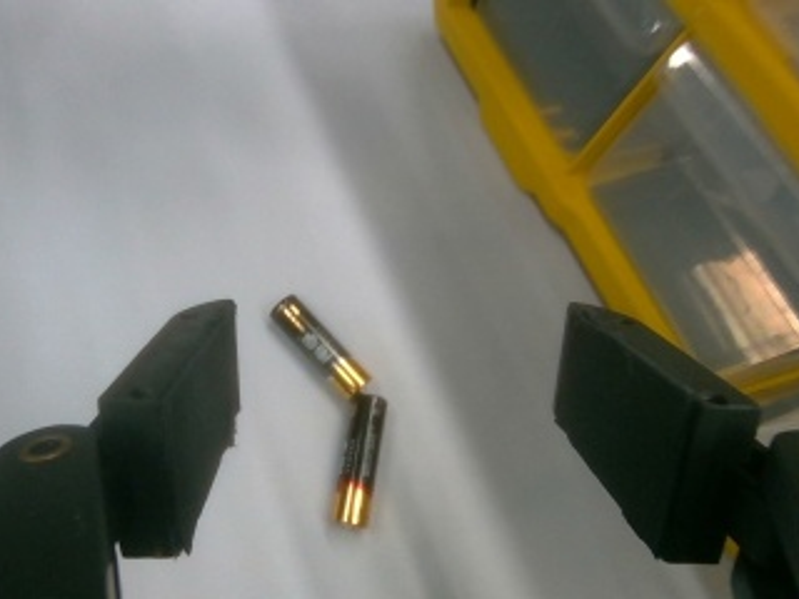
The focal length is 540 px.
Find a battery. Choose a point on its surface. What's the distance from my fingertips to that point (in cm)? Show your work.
Where the fingertips would meet: pixel (391, 341), depth ~ 11.2 cm
Battery: pixel (318, 343), depth ~ 21.4 cm
Forward = object depth - fingertip depth = 21.4 - 11.2 = 10.2 cm
Right of the fingertips ~ -2.0 cm
Down from the fingertips ~ 0.8 cm
Total distance = sqrt(forward**2 + right**2 + down**2) = sqrt(10.2**2 + (-2.0)**2 + 0.8**2) = 10.4 cm
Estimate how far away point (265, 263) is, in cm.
24.0
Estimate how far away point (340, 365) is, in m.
0.212
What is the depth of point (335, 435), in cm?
21.4
